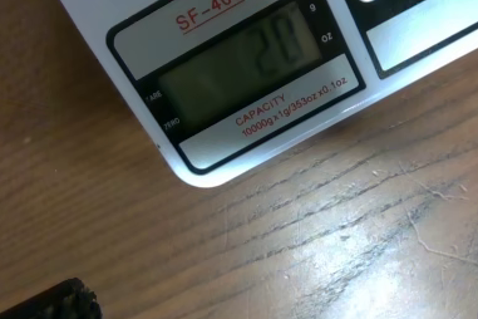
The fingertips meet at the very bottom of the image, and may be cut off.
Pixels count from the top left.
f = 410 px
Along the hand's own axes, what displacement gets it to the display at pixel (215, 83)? Left 2.5 cm, then up 3.7 cm, then forward 6.3 cm
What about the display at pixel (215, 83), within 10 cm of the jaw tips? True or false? True
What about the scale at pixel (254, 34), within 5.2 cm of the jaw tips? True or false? False
